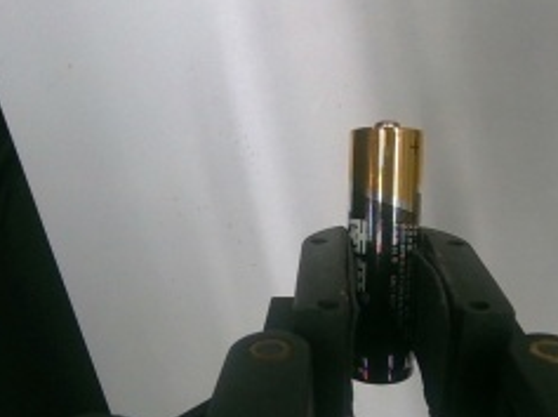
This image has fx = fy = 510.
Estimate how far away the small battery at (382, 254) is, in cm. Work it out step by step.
True span ~ 5.2 cm
Opposite edges: (379, 383), (387, 124)
Span in the image = sqrt((387 - 379)**2 + (383 - 124)**2) = 259 px
Distance = focal length * true span / span in the image = 510 * 5.2 / 259 = 10.2 cm
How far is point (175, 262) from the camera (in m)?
0.20
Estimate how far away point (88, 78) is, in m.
0.18
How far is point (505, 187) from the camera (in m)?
0.20
